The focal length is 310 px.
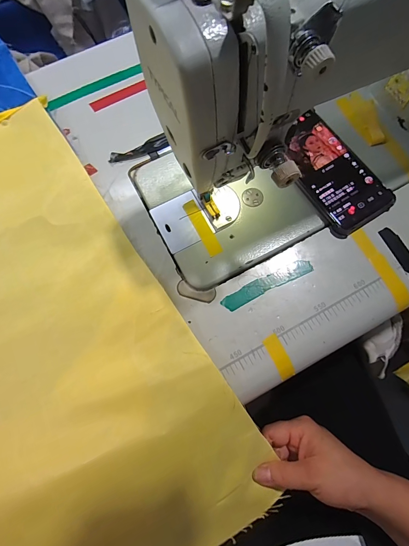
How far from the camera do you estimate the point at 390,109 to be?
374 millimetres

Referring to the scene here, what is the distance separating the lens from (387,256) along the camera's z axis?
1.082 feet

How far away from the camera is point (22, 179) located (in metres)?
0.362

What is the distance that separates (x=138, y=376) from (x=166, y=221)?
16.9 cm

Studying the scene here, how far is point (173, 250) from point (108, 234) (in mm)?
75

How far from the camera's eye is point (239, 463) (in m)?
0.306

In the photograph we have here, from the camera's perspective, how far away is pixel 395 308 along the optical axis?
318mm

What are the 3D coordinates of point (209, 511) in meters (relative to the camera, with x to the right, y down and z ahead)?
(0.005, 0.232, 0.312)

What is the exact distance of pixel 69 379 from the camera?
302 mm

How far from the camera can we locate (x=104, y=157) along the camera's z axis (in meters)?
0.379

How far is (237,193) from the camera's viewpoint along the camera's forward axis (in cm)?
36.0

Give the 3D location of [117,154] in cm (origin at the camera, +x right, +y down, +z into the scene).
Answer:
(-10.7, -14.6, 37.0)

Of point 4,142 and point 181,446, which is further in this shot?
point 4,142

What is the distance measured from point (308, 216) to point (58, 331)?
29.6cm

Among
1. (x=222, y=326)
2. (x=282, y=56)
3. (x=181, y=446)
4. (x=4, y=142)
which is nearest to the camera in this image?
(x=282, y=56)

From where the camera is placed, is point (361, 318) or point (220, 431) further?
point (361, 318)

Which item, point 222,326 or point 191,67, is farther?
point 222,326

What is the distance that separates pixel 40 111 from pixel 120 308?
277 mm

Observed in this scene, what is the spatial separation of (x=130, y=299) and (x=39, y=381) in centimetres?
11.5

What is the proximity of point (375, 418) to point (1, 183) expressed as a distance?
61.7cm

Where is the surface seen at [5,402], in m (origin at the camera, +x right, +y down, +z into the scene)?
(-0.190, 0.123, 0.299)

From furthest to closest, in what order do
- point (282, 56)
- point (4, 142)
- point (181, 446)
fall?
1. point (4, 142)
2. point (181, 446)
3. point (282, 56)

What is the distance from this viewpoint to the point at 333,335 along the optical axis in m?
0.313
